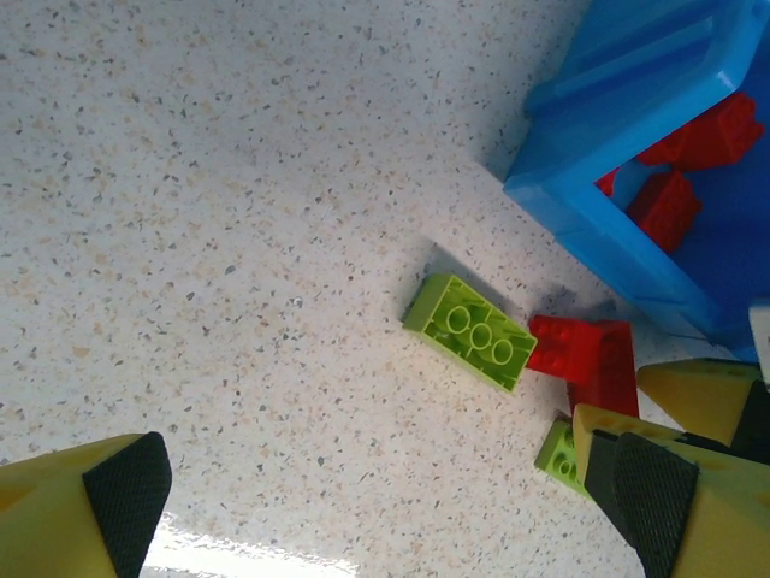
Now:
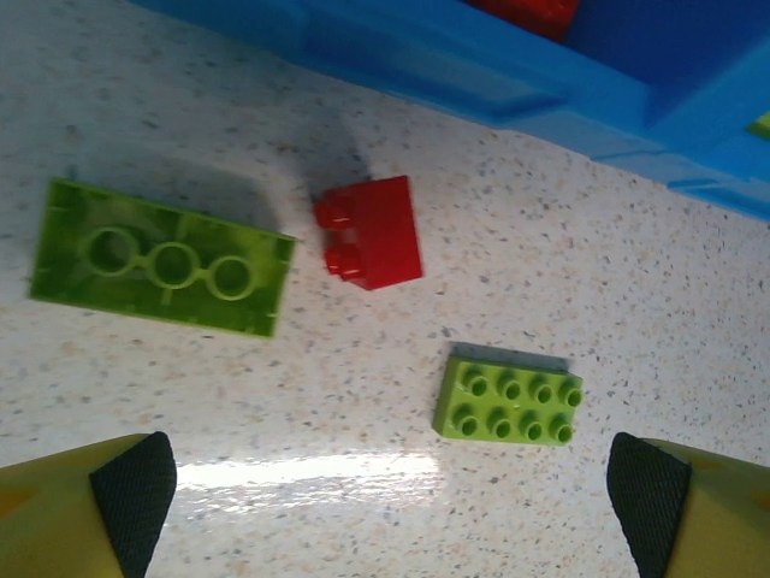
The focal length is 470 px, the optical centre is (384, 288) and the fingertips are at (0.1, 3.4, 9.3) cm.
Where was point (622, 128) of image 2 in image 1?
[701, 324]
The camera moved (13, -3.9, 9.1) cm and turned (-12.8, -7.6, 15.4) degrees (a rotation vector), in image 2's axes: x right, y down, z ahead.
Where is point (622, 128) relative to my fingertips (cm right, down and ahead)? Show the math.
Same point in image 1: (701, 324)
Lens distortion: small
Corrected for the turn = (701, 324) rotated by (12.8, 7.6, -15.4) degrees = (795, 110)
Parallax in x = 795 − 622 = 173 px
Pixels from centre = 795 − 384 = 411 px
Depth = (focal length × move right − pixels from centre × move ahead) / parallax = (470 × 13 − 411 × 9.1) / 173 = (6110 − 3740.1) / 173 = 2369.9 / 173 = 13.7 cm
Right of the camera = (x − centre x) × depth / focal length = (622 − 384) × 13.7 / 470 = 6.9 cm
Down from the camera = (y − centre y) × depth / focal length = (128 − 288) × 13.7 / 470 = -4.7 cm
Offset = (right, down, depth) − fingertips = (6.9, -4.7, 13.7) − (0.1, 3.4, 9.3) = (6.8, -8.1, 4.4) cm
Would closing now pinch that exact spot? no
